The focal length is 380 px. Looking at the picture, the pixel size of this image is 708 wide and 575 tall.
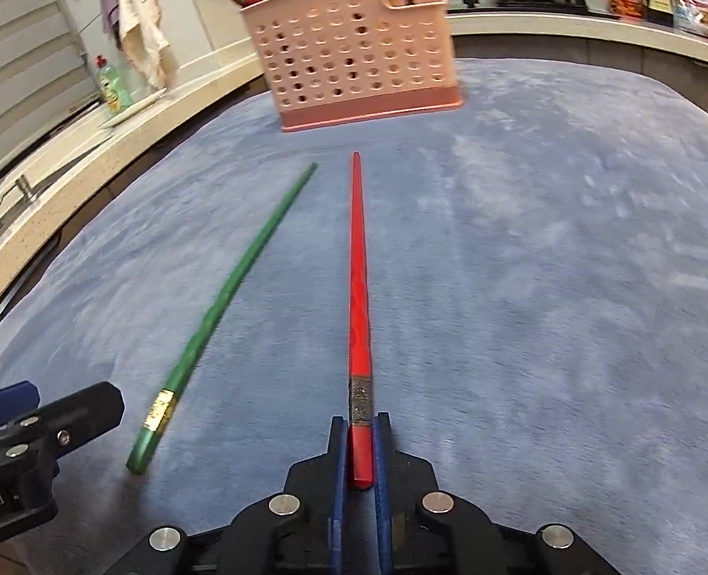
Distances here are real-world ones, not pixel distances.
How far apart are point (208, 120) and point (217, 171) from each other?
36.3cm

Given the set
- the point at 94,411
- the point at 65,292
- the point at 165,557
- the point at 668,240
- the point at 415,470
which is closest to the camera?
the point at 165,557

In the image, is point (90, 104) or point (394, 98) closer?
point (394, 98)

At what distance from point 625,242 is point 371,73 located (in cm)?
26.5

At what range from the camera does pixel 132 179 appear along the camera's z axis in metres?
0.50

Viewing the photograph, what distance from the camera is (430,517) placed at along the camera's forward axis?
0.216 ft

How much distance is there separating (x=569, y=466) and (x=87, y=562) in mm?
188

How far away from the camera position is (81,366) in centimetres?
19.0

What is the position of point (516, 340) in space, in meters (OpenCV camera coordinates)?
(0.061, 0.019, 0.135)

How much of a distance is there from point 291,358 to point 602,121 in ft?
1.03

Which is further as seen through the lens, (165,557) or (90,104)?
(90,104)

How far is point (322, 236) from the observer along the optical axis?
21.3 cm

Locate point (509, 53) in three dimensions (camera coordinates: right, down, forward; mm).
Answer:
(297, -472, 617)

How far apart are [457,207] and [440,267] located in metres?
0.05

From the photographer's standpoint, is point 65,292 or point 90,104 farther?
point 90,104

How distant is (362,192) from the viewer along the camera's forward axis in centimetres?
23.7

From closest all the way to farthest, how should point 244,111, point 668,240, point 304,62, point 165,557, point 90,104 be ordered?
point 165,557 → point 668,240 → point 304,62 → point 244,111 → point 90,104

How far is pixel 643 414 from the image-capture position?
0.10 metres

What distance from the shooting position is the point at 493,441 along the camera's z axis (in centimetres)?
11.0

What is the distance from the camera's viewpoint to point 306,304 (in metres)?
0.18

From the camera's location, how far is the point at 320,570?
0.06 metres

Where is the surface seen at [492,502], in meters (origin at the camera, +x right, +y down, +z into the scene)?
(0.041, 0.062, 0.095)

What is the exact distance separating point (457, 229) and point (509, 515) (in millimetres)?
137
